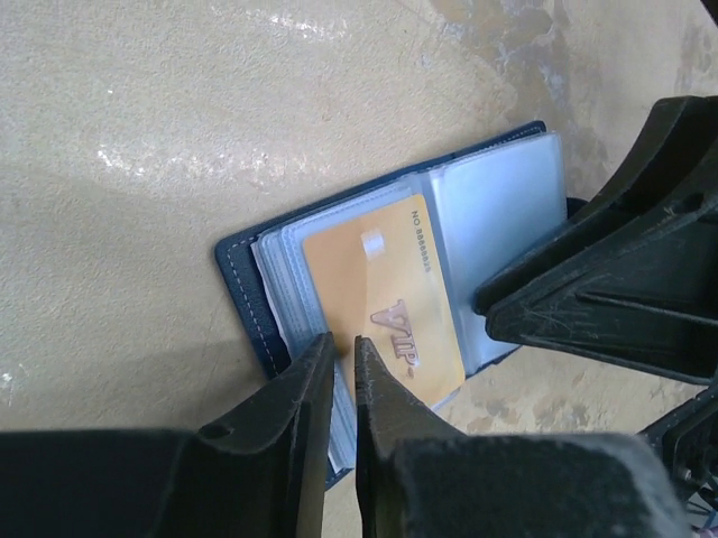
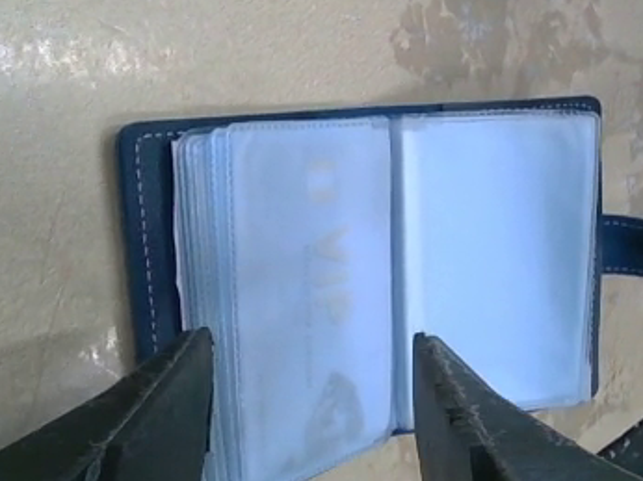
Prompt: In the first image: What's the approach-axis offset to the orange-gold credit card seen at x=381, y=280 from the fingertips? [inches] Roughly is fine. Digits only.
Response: 1

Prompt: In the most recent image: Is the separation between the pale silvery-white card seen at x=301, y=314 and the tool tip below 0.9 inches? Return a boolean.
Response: false

